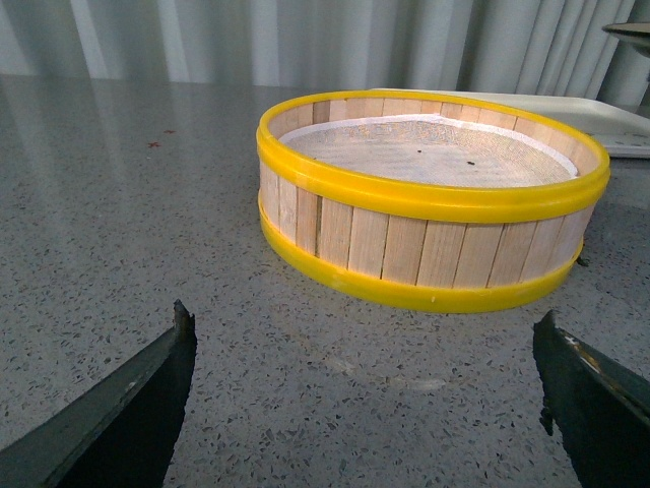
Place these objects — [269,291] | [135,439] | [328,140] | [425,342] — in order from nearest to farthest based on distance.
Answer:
[135,439], [425,342], [269,291], [328,140]

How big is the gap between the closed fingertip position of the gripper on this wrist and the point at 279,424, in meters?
0.069

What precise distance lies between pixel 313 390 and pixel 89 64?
745 mm

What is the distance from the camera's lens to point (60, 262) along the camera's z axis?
228 mm

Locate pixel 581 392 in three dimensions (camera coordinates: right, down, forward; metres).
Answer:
(0.053, 0.029, 0.083)

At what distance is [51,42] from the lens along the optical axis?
2.251 feet

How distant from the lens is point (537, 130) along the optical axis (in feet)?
1.012

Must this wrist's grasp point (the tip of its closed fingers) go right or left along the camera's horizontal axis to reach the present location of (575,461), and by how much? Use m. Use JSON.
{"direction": "right", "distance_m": 0.045}

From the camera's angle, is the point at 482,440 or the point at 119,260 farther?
the point at 119,260

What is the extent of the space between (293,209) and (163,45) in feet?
2.028

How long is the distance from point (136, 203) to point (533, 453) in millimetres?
282

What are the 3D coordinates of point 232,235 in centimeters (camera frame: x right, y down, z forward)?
(-6.0, -0.9, 26.3)

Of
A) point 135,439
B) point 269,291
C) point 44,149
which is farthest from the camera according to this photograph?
point 44,149

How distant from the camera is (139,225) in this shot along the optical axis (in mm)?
269

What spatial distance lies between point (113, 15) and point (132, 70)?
85 mm

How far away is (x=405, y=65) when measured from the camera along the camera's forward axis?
0.717m

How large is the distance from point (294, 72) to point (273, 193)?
561mm

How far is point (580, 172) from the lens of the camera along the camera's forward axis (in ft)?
0.839

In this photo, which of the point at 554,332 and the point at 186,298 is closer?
the point at 554,332

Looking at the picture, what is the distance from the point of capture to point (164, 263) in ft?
0.763

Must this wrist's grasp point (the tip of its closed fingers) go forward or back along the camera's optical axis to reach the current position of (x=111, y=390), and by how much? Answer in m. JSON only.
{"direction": "back", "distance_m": 0.030}

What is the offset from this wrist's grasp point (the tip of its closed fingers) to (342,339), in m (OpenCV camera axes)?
(0.000, 0.020, 0.087)

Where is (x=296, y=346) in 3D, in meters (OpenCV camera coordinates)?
(-0.013, 0.043, 0.183)

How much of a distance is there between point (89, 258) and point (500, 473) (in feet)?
0.753

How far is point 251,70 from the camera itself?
710 millimetres

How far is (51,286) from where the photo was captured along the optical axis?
0.210m

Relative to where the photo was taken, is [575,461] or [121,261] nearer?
[575,461]
